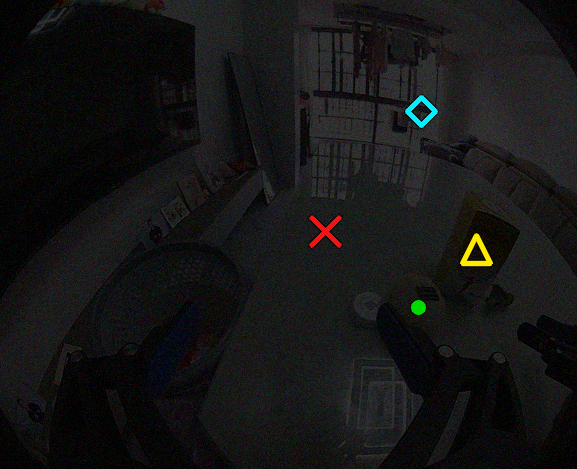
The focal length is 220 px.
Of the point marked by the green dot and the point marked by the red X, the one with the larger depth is the point marked by the red X.
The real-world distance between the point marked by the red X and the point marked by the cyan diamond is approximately 4114 mm.
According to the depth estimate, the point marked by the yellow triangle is 169 mm from the camera.
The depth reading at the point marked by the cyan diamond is 2890 mm.
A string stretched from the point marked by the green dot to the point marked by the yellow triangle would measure 97 mm.
